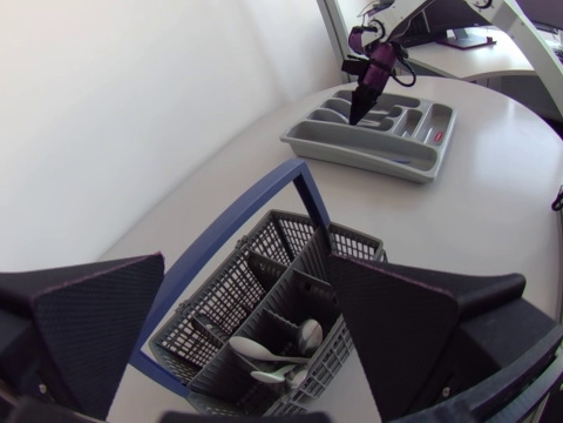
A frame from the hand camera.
The camera depth at the basket at (233, 299) is 30.9 cm.
The distance between the lens and point (341, 141) is 58.5 cm.
The camera is separated from point (116, 235) by 61.7 cm.
The distance from the camera to point (153, 59) comes out to 56.8 cm.
In camera coordinates, point (408, 243) has a depth of 36.3 cm.
As far as I can tell, point (324, 133) is 60.7 cm from the camera.
